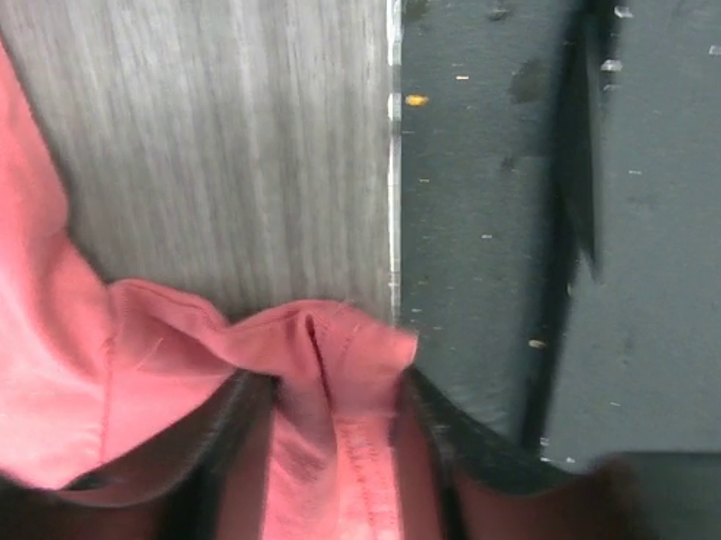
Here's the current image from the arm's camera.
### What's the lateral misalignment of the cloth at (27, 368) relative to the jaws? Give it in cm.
left: 7.5 cm

